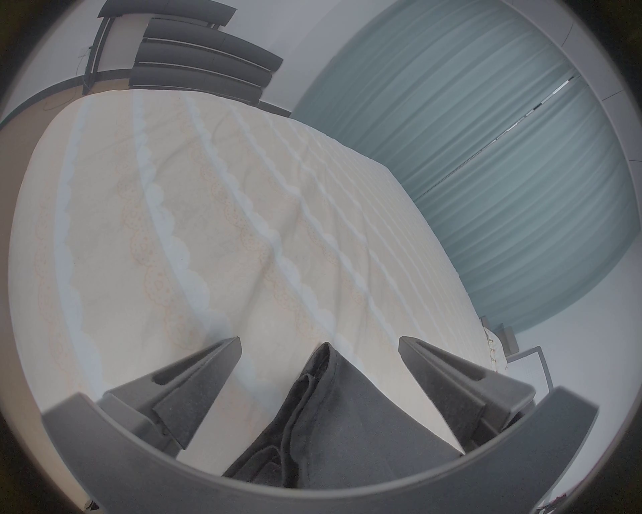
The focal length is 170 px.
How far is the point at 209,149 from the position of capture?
15.5 cm

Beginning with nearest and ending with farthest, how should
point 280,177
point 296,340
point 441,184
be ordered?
point 296,340, point 280,177, point 441,184

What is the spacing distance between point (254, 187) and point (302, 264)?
99 mm

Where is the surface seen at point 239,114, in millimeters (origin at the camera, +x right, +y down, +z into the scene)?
(-138, -242, 226)

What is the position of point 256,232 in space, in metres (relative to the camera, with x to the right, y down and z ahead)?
(-0.057, -0.022, 0.147)

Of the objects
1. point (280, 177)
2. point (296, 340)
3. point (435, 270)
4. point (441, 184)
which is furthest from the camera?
point (441, 184)

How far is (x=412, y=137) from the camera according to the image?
1149 millimetres

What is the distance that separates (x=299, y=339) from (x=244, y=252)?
0.081 metres

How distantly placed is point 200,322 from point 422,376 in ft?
0.408

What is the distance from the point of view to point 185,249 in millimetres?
101

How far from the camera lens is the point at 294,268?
0.156m

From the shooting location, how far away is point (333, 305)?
0.164m

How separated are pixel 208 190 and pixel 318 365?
0.576ft

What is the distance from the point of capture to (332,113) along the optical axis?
1.465 meters

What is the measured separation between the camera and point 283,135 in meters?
0.285

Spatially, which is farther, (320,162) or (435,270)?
(435,270)

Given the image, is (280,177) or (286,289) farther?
(280,177)

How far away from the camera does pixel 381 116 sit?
1223mm

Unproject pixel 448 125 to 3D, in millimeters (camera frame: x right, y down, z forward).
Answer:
(1005, -1024, 950)

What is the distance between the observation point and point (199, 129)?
15.5cm

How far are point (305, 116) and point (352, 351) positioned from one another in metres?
2.283

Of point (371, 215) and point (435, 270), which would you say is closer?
point (371, 215)

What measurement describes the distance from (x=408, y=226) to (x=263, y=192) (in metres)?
0.516
